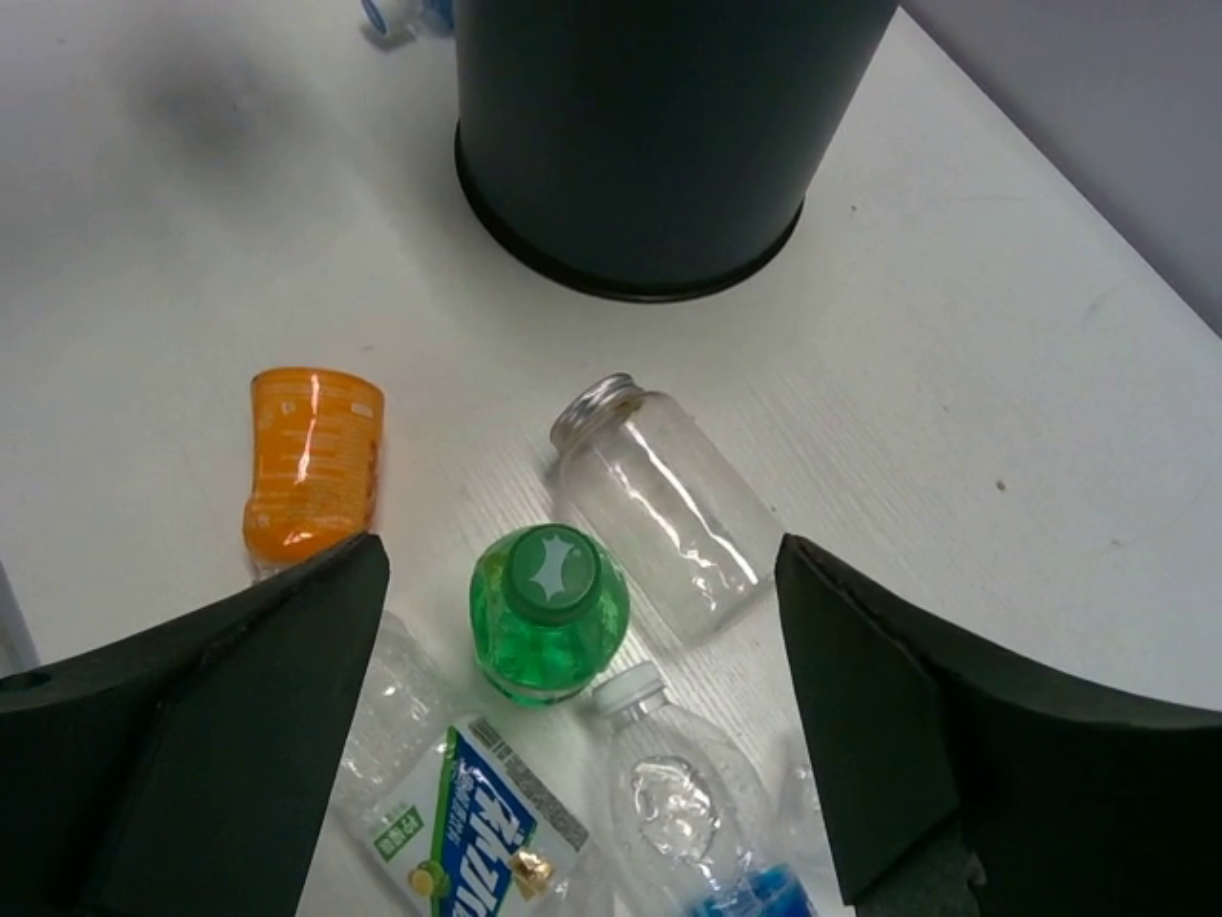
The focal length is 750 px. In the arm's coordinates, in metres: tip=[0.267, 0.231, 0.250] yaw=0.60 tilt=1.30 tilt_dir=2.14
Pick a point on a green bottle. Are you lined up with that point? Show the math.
Green bottle: pixel (548, 593)
Spot straight below the gripper: (551, 653)
Gap right in the image ≈ -0.003 m
Gap up in the image ≈ 0.012 m
Image right, in the arm's axes = (cos(yaw), sin(yaw)) = (cos(0.60), sin(0.60)) = (0.825, 0.565)
Image up, in the arm's axes = (-sin(yaw), cos(yaw)) = (-0.565, 0.825)
Move = gap right × image right + gap up × image up = -0.003 × (0.825, 0.565) + 0.012 × (-0.565, 0.825) = (-0.009, 0.008) m
Target = tip + move = (0.267, 0.231) + (-0.009, 0.008) = (0.258, 0.239) m
Length of the move = √((-0.009)² + 0.008²) = 0.012 m
Lined up (within 0.02 m)? 0.012 < 0.02, so yes
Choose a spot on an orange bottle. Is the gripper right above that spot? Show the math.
Orange bottle: pixel (316, 415)
Spot straight below the gripper: (551, 653)
Gap right in the image ≈ -0.110 m
Gap up in the image ≈ 0.115 m
Image right, in the arm's axes = (cos(yaw), sin(yaw)) = (cos(0.60), sin(0.60)) = (0.825, 0.565)
Image up, in the arm's axes = (-sin(yaw), cos(yaw)) = (-0.565, 0.825)
Move = gap right × image right + gap up × image up = -0.110 × (0.825, 0.565) + 0.115 × (-0.565, 0.825) = (-0.156, 0.033) m
Target = tip + move = (0.267, 0.231) + (-0.156, 0.033) = (0.111, 0.264) m
Length of the move = √((-0.156)² + 0.033²) = 0.159 m
Lined up (within 0.02 m)? 0.159 ≥ 0.02, so no
